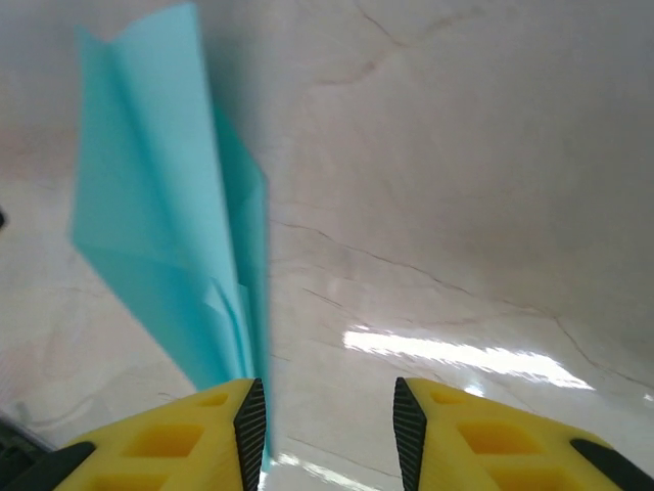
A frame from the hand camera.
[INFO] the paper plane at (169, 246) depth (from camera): 167 mm
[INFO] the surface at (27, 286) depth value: 322 mm
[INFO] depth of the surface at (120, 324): 245 mm
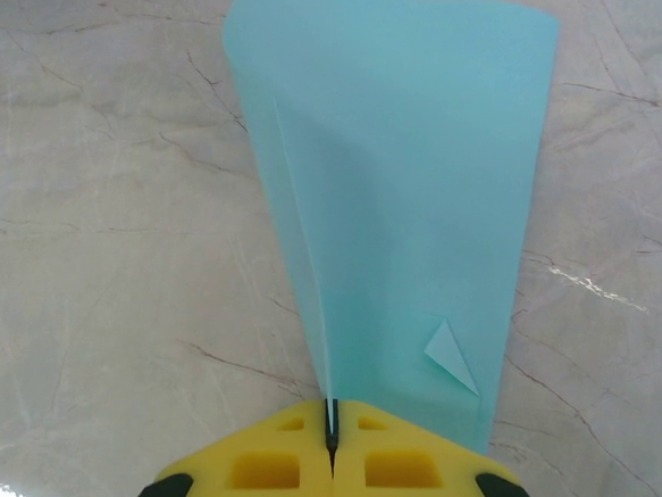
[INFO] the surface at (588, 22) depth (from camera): 143 mm
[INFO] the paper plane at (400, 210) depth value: 117 mm
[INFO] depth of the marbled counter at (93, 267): 111 mm
